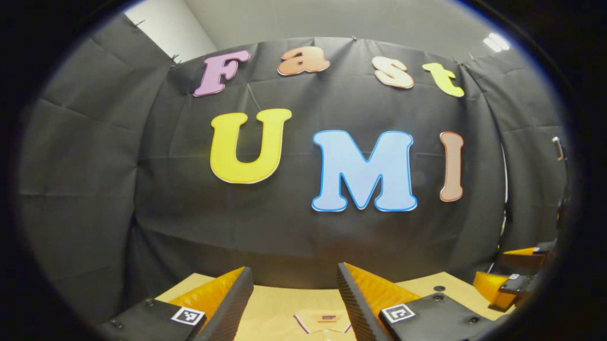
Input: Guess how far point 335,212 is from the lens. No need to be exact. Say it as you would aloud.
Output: sixty-six centimetres
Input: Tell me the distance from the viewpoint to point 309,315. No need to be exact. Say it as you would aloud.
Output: forty-one centimetres
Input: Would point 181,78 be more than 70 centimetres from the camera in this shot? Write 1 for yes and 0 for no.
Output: 1
